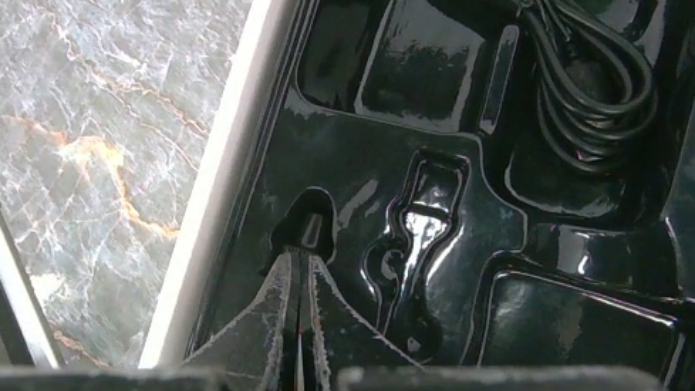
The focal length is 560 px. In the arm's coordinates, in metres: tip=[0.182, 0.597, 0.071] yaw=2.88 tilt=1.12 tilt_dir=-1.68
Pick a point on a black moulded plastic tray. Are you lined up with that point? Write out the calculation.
Black moulded plastic tray: pixel (479, 253)
Going straight down, the gripper lands at: (349, 282)
Gap right in the image ≈ 0.046 m
Gap up in the image ≈ 0.003 m
Image right, in the arm's axes = (cos(yaw), sin(yaw)) = (cos(2.88), sin(2.88)) = (-0.966, 0.259)
Image up, in the arm's axes = (-sin(yaw), cos(yaw)) = (-0.259, -0.966)
Move = gap right · image right + gap up · image up = 0.046 · (-0.966, 0.259) + 0.003 · (-0.259, -0.966) = (-0.045, 0.009) m
New position = tip + move = (0.182, 0.597) + (-0.045, 0.009) = (0.137, 0.606) m
Length of the move = √((-0.045)² + 0.009²) = 0.046 m
Lined up (within 0.02 m)? 0.046 ≥ 0.02, so no
